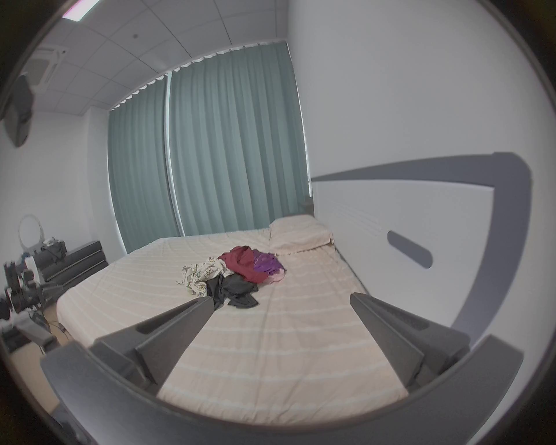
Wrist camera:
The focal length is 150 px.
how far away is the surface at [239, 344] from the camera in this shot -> Roughly 367 millimetres from the viewpoint.
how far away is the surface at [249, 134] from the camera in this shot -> Roughly 1632 millimetres from the viewpoint.
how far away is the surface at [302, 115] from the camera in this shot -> Roughly 1400 millimetres from the viewpoint.
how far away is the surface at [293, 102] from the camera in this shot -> Roughly 1505 millimetres from the viewpoint.
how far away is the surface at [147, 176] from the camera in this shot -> Roughly 1750 millimetres from the viewpoint.
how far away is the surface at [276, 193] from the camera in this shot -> Roughly 1836 millimetres from the viewpoint.
